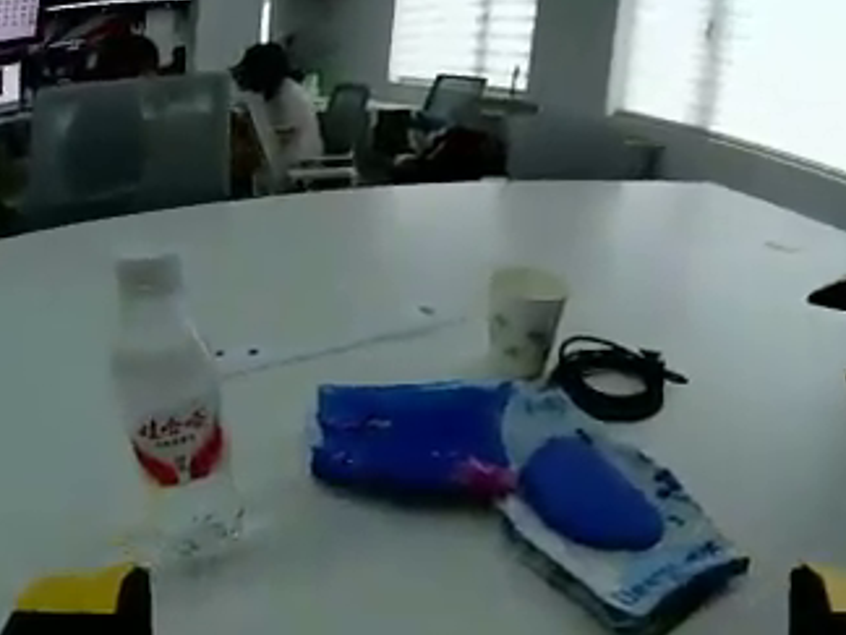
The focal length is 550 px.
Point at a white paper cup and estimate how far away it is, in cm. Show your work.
Pixel: (528, 343)
Edge pixels: (488, 319), (558, 326)
Span in pixels = √((558 - 488)² + (326 - 319)²) = 70 px
Physical span ≈ 6.2 cm
Distance = focal length · physical span / span in pixels = 550 · 6.2 / 70 = 48.7 cm
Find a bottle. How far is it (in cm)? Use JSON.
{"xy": [168, 382], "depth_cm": 22.3}
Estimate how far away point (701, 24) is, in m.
2.24
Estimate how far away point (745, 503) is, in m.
0.35
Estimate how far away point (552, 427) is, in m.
0.40
